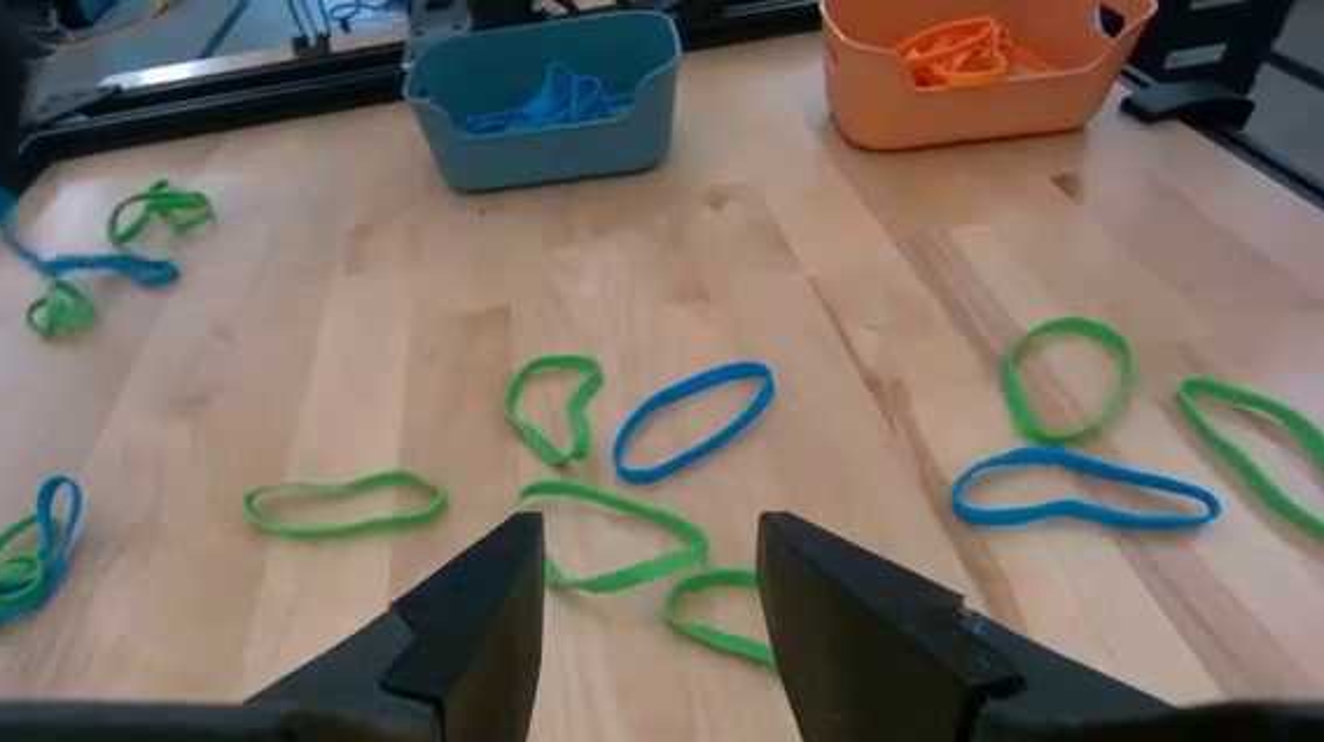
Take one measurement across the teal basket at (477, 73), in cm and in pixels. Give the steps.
True size ≈ 14.1 cm
Edges: (419, 117), (676, 85)
Apparent size = √((676 - 419)² + (117 - 85)²) = 259 px
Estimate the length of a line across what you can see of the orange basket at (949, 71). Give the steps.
True size ≈ 14.5 cm
Edges: (825, 74), (1117, 74)
Apparent size = 1117 - 825 = 292 px
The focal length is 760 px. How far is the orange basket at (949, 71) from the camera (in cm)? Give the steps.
Distance from the camera = focal length · true size / apparent size = 760 · 14.5 / 292 = 37.7 cm
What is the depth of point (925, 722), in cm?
6.5
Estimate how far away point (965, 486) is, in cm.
25.8
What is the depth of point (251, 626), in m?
0.255
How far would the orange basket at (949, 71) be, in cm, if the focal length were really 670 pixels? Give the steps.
Distance from the camera = focal length · true size / apparent size = 670 · 14.5 / 292 = 33.3 cm
